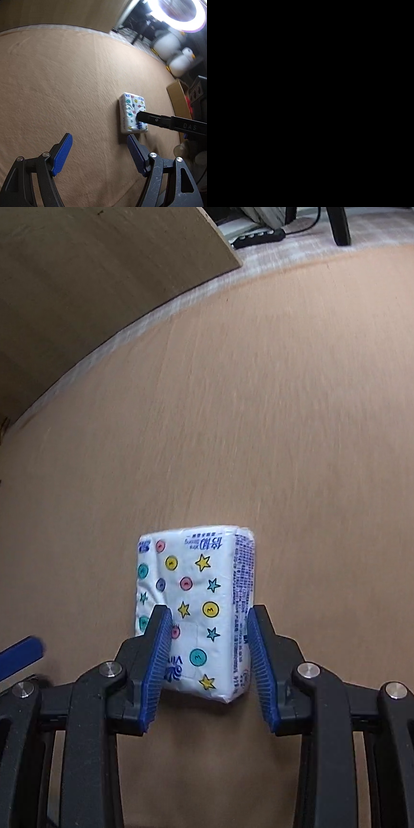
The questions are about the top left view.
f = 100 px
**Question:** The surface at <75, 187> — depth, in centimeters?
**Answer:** Around 10.1 centimeters.

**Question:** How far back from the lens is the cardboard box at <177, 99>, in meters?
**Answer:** Around 0.279 meters.

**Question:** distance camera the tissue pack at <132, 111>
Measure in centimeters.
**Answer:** Around 17.1 centimeters.

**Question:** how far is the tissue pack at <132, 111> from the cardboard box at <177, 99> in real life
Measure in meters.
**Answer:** Around 0.243 meters.

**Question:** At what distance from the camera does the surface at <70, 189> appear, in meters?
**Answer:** Around 0.097 meters.

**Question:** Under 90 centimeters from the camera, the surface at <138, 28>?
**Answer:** Yep.

